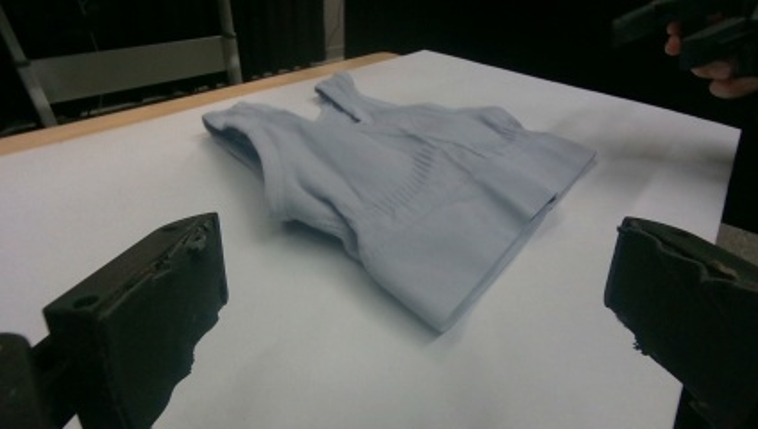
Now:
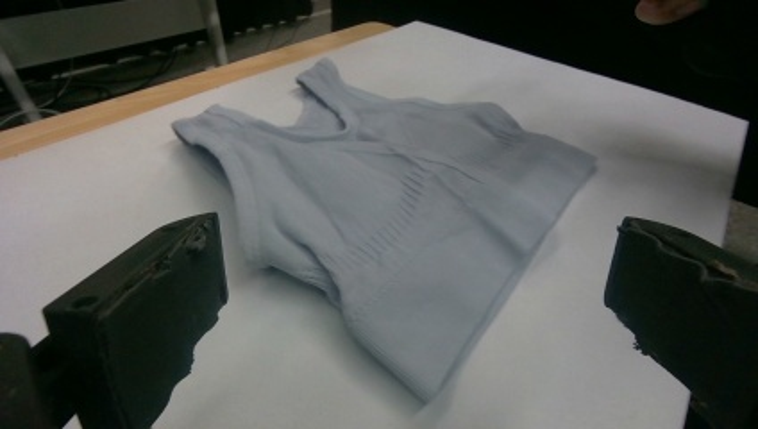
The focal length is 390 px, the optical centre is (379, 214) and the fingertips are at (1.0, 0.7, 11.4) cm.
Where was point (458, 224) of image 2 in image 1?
[466, 192]
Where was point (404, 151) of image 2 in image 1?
[416, 132]
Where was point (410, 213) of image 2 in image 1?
[421, 181]
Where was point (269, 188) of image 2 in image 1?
[292, 154]
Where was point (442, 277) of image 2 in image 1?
[451, 233]
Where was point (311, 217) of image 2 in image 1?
[331, 178]
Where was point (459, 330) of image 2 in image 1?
[468, 276]
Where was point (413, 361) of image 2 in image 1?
[425, 295]
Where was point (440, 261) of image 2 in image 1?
[450, 220]
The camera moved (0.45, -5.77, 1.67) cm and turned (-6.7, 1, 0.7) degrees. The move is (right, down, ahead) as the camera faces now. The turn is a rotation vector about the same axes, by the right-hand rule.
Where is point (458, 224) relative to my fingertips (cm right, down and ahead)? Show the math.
In image 1: (466, 192)
Lens distortion: small
Corrected for the turn = (466, 192) rotated by (6.7, -1, -0.7) degrees = (459, 145)
Shift in y = 145 − 224 = -79 px
Pixels from centre = 145 − 214 = -69 px
Depth = (focal length × move down − pixels from centre × move ahead) ÷ shift = (390 × (-5.77) − (-69) × 1.67) ÷ (-79) = (-2250.3 − (-115.23)) ÷ (-79) = -2135.07 ÷ (-79) = 27.0 cm
Right of the camera = (x − centre x) × depth ÷ focal length = (458 − 379) × 27.0 ÷ 390 = 5.5 cm
Down from the camera = (y − centre y) × depth ÷ focal length = (224 − 214) × 27.0 ÷ 390 = 0.7 cm
Offset = (right, down, depth) − fingertips = (5.5, 0.7, 27.0) − (1.0, 0.7, 11.4) = (4.5, 0.0, 15.6) cm
Would the fingertips close on that exact spot? no
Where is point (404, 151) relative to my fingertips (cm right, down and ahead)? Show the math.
In image 1: (416, 132)
Lens distortion: small
Corrected for the turn = (416, 132) rotated by (6.7, -1, -0.7) degrees = (409, 83)
Shift in y = 83 − 151 = -68 px
Pixels from centre = 83 − 214 = -131 px
Depth = (focal length × move down − pixels from centre × move ahead) ÷ shift = (390 × (-5.77) − (-131) × 1.67) ÷ (-68) = (-2250.3 − (-218.77)) ÷ (-68) = -2031.53 ÷ (-68) = 29.9 cm
Right of the camera = (x − centre x) × depth ÷ focal length = (404 − 379) × 29.9 ÷ 390 = 1.9 cm
Down from the camera = (y − centre y) × depth ÷ focal length = (151 − 214) × 29.9 ÷ 390 = -4.8 cm
Offset = (right, down, depth) − fingertips = (1.9, -4.8, 29.9) − (1.0, 0.7, 11.4) = (0.9, -5.5, 18.5) cm
Would the fingertips close on that exact spot? no
